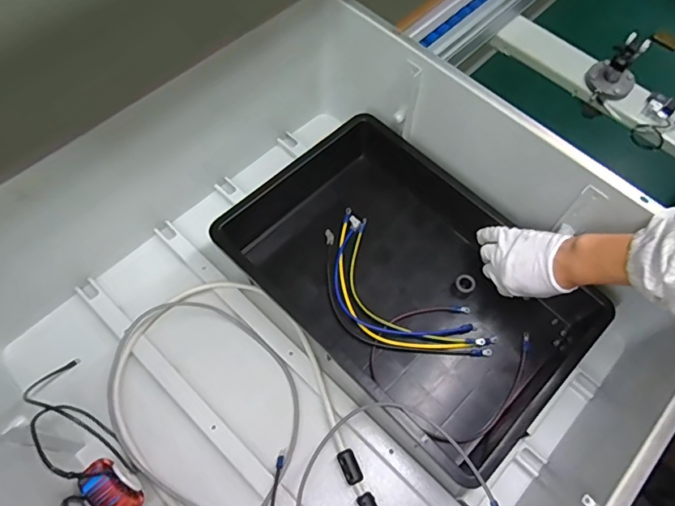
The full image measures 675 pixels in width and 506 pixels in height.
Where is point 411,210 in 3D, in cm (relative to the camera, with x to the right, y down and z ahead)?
(11.3, -6.3, 73.8)

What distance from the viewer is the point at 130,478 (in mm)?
513

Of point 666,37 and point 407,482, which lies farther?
point 666,37

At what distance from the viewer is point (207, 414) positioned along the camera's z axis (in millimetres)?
596

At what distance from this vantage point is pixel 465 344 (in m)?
0.62

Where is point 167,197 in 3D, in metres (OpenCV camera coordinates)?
(-0.250, -0.082, 0.739)

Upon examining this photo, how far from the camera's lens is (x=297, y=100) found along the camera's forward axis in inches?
30.55

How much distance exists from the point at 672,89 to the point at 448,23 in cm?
98.9

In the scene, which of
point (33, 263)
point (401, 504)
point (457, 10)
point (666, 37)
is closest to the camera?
point (401, 504)

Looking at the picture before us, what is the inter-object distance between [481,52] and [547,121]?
23.4cm

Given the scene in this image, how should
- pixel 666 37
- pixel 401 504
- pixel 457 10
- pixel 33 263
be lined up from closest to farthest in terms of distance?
1. pixel 401 504
2. pixel 33 263
3. pixel 666 37
4. pixel 457 10

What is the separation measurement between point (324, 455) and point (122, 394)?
0.26 metres

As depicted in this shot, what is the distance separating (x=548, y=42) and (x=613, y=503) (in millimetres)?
1077

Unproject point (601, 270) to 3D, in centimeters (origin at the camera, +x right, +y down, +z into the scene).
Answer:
(27.6, 1.9, 49.4)

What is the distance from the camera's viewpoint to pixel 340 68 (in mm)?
714

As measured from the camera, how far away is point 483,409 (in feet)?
1.94

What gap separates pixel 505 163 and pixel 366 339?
0.28 meters

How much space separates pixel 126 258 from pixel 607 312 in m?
0.64

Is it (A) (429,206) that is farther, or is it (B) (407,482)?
(A) (429,206)

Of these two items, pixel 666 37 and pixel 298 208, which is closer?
pixel 298 208

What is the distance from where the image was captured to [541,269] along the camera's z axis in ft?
1.83

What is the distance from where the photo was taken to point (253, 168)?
776mm

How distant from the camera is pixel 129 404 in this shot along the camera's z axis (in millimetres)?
599
